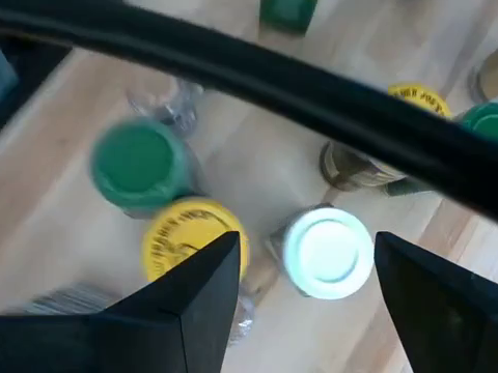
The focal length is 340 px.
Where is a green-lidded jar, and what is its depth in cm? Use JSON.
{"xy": [141, 167], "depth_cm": 16.1}
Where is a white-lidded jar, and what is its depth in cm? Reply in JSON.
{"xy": [321, 245], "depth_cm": 16.5}
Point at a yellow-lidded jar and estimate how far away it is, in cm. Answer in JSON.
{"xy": [194, 221], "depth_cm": 15.7}
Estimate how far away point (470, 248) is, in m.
0.288
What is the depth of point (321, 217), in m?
0.168
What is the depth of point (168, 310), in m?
0.059
